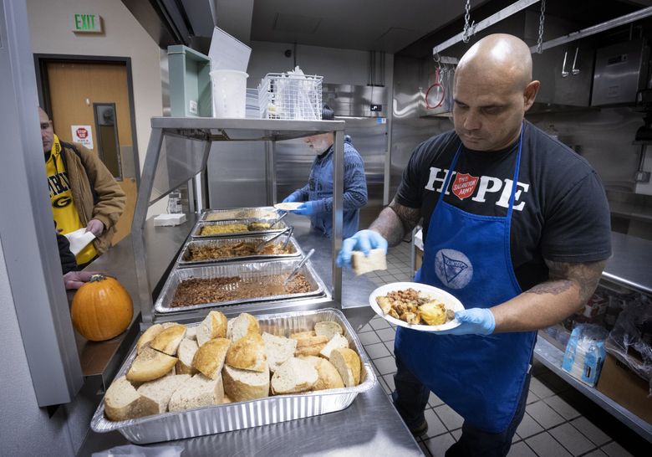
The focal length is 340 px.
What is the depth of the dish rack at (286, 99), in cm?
144.9
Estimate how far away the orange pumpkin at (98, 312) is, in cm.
121.0
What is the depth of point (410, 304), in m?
1.20
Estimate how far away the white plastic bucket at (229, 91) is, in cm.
135.8
